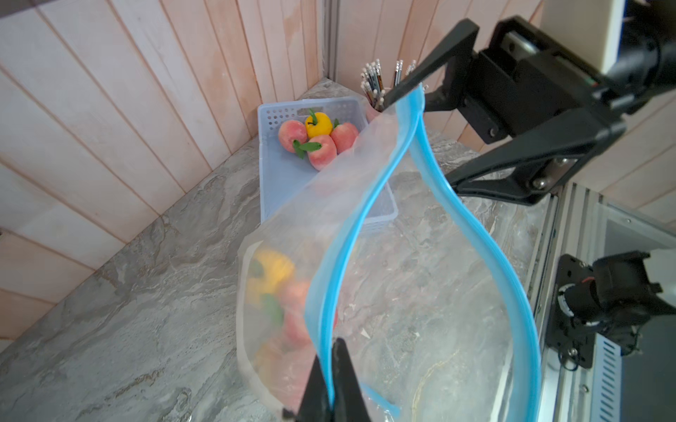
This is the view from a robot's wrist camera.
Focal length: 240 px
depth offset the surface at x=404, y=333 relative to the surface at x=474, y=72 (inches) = 9
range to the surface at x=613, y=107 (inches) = 5
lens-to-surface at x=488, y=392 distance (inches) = 15
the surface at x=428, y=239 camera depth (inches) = 20
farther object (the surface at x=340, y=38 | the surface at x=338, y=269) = surface at x=340, y=38
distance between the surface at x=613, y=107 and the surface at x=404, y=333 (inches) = 15
